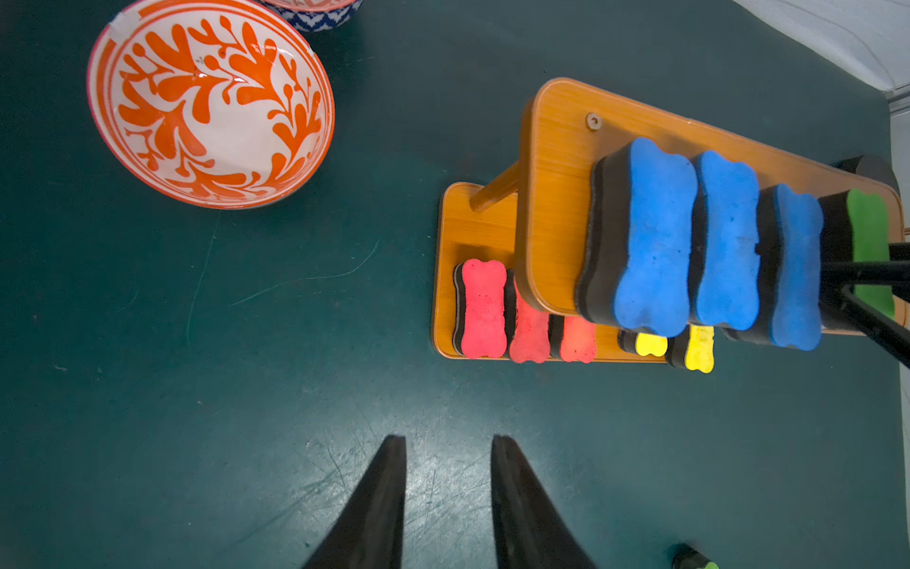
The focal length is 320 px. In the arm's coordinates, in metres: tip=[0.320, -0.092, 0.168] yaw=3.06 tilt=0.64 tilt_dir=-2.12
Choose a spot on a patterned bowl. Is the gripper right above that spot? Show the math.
Patterned bowl: pixel (213, 101)
Spot straight below the gripper: (384, 366)
Gap right in the image ≈ -0.113 m
Gap up in the image ≈ 0.165 m
Image right, in the arm's axes = (cos(yaw), sin(yaw)) = (cos(3.06), sin(3.06)) = (-0.997, 0.082)
Image up, in the arm's axes = (-sin(yaw), cos(yaw)) = (-0.082, -0.997)
Move = gap right · image right + gap up · image up = -0.113 · (-0.997, 0.082) + 0.165 · (-0.082, -0.997) = (0.099, -0.174) m
Target = tip + move = (0.320, -0.092) + (0.099, -0.174) = (0.419, -0.266) m
Distance to move = √(0.099² + (-0.174)²) = 0.200 m
Lined up (within 0.02 m)? 0.200 ≥ 0.02, so no
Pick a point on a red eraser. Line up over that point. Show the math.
Red eraser: pixel (478, 340)
Spot straight below the gripper: (384, 366)
Gap right in the image ≈ 0.066 m
Gap up in the image ≈ 0.018 m
Image right, in the arm's axes = (cos(yaw), sin(yaw)) = (cos(3.06), sin(3.06)) = (-0.997, 0.082)
Image up, in the arm's axes = (-sin(yaw), cos(yaw)) = (-0.082, -0.997)
Move = gap right · image right + gap up · image up = 0.066 · (-0.997, 0.082) + 0.018 · (-0.082, -0.997) = (-0.067, -0.013) m
Target = tip + move = (0.320, -0.092) + (-0.067, -0.013) = (0.253, -0.105) m
Distance to move = √((-0.067)² + (-0.013)²) = 0.068 m
Lined up already (within 0.02 m)? 0.068 ≥ 0.02, so no
